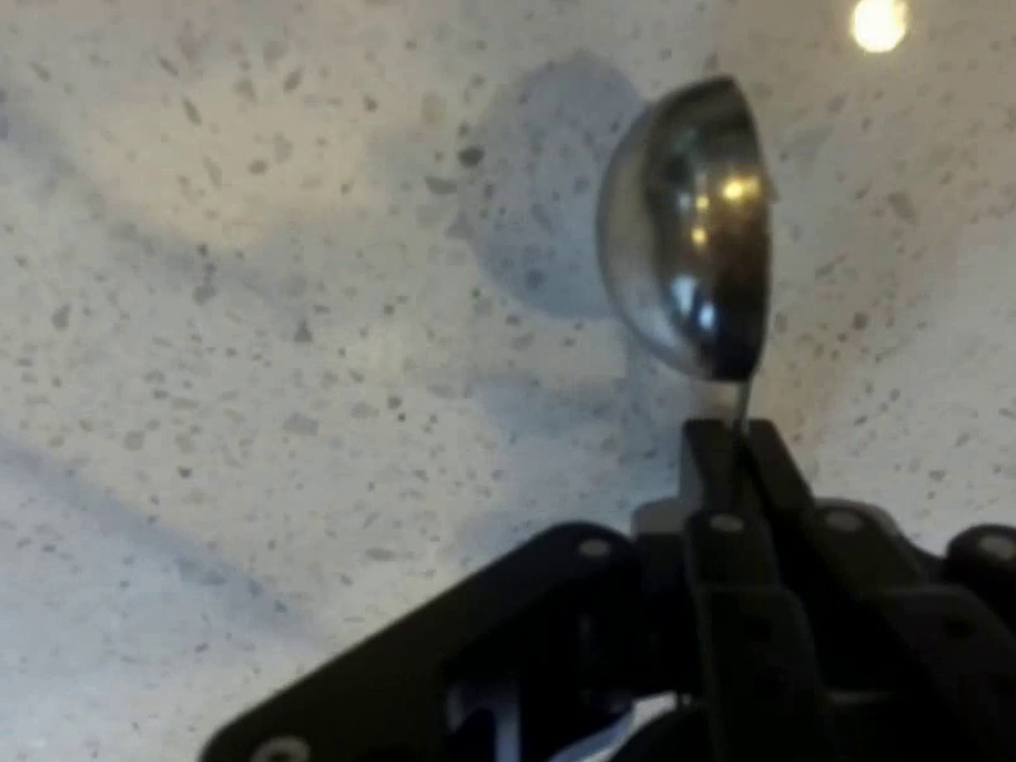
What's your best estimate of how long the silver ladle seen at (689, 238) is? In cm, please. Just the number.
4.2

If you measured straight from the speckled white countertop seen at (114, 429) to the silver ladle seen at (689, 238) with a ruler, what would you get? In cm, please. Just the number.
9.6

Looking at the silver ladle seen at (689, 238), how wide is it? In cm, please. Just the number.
2.6

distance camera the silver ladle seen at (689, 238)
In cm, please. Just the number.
13.0

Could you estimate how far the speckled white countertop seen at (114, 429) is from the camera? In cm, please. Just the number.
15.1

